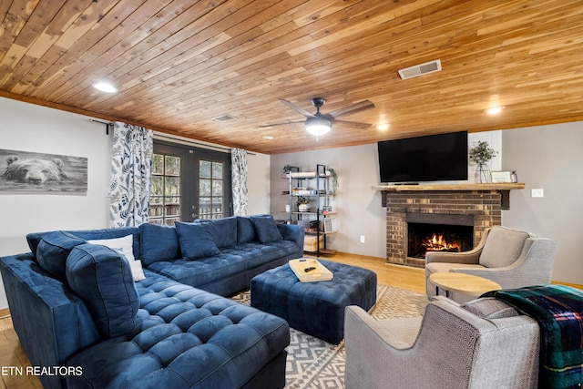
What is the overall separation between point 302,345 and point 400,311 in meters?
1.21

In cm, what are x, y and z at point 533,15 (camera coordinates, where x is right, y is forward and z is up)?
(141, 146, 104)

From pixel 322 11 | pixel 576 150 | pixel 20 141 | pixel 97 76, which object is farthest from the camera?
pixel 576 150

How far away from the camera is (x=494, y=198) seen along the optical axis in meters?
3.82

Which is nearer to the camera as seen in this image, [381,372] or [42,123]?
[381,372]

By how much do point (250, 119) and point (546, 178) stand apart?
4288 millimetres

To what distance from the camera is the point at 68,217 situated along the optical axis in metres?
3.15

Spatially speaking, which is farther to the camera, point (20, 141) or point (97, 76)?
point (20, 141)

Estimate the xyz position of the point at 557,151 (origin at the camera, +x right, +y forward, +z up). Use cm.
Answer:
(370, 351, 60)

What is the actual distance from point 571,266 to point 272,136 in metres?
4.79

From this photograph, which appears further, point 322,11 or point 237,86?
point 237,86

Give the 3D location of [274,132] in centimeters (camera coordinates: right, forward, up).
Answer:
(-28, 423, 104)

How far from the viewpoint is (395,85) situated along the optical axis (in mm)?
2422

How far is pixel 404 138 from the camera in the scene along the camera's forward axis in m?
4.46

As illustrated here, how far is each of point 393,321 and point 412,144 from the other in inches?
138

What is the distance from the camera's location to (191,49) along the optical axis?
1882mm

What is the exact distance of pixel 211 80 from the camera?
2.39 metres

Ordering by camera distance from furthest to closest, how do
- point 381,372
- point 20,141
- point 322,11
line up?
1. point 20,141
2. point 322,11
3. point 381,372

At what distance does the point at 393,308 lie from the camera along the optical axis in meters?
2.73

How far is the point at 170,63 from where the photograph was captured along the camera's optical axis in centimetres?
209

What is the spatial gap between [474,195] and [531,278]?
203 cm

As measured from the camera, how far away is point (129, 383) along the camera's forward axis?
1009 mm

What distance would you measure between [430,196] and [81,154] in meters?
5.23
